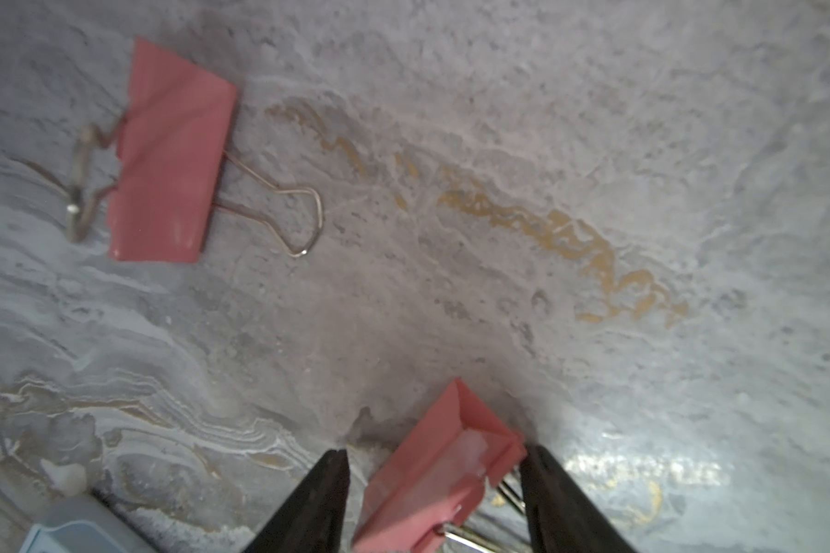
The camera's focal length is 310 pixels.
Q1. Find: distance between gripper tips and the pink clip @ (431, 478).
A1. approximately 0.013 m

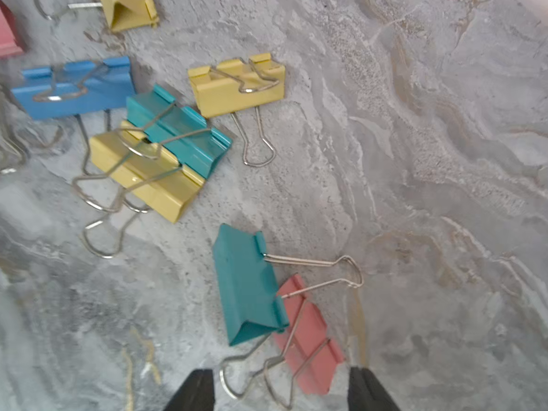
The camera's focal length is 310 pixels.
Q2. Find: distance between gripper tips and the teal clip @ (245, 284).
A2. approximately 0.054 m

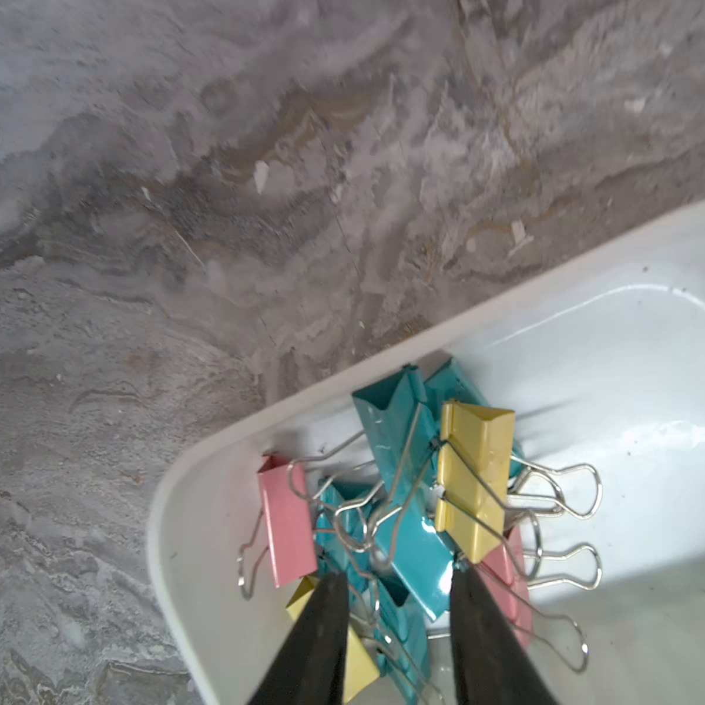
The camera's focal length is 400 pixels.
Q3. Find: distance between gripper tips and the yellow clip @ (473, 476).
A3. approximately 0.053 m

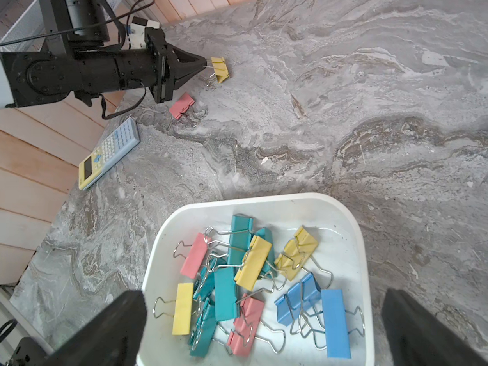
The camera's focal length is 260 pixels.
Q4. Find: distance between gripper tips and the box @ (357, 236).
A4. approximately 0.153 m

